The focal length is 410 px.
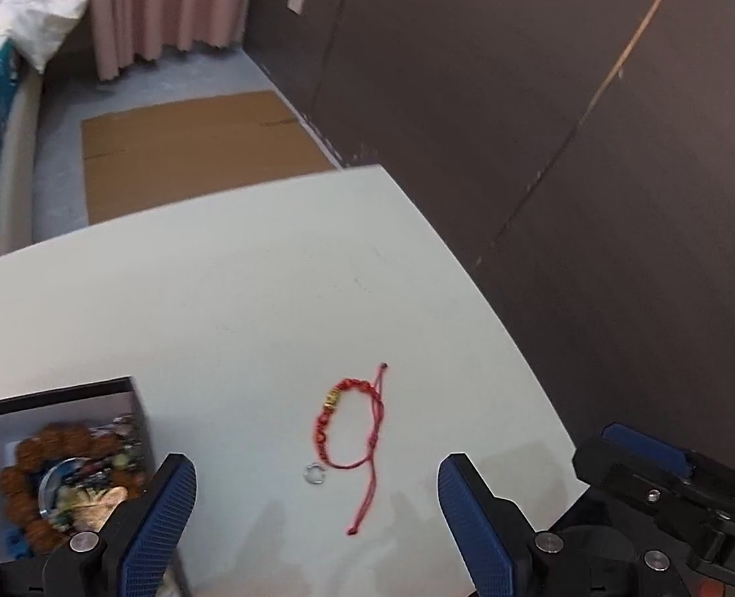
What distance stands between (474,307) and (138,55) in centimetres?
170.0

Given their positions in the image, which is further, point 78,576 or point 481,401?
point 481,401

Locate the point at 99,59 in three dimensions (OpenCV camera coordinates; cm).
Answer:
(-84.4, -84.6, 97.4)

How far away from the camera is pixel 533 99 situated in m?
0.606

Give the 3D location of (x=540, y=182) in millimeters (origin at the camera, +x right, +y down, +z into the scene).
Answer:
(303, -207, 649)

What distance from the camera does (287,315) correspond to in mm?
285

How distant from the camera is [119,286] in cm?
25.4

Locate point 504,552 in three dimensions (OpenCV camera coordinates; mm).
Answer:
(30, 51, 69)

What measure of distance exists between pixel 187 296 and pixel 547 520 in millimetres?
311

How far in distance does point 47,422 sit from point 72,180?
99.7 cm

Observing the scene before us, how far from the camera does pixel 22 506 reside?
13.0 cm

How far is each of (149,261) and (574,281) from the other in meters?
0.634

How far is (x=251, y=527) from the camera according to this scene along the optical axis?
0.642 feet

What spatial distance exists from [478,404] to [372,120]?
87.5 centimetres

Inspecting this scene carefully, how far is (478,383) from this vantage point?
30.1 cm

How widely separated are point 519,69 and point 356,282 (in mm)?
565

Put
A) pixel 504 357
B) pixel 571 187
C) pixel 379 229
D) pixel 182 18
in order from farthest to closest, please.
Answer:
pixel 182 18, pixel 571 187, pixel 379 229, pixel 504 357

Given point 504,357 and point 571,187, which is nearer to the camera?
point 504,357

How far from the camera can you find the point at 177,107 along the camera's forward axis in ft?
3.746

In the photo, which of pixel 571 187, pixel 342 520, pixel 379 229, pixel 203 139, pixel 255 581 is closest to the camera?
pixel 255 581

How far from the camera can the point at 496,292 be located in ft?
2.619

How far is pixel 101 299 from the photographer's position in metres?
0.244

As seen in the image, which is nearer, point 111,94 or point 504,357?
point 504,357
